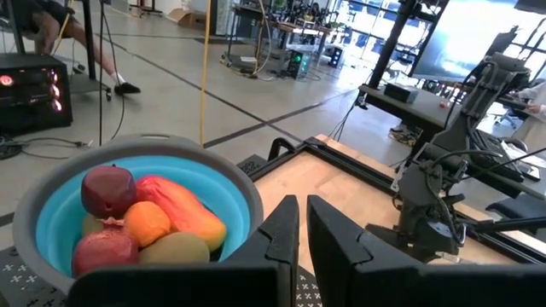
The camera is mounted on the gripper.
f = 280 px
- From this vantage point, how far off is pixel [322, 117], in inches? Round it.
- about 151 in
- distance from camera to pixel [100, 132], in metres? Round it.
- about 2.10 m
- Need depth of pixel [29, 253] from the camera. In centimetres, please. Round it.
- about 18 cm
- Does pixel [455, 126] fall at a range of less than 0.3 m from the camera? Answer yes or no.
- no
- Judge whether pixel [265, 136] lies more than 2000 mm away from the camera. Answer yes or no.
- yes
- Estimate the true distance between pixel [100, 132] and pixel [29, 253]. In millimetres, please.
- about 2267 mm
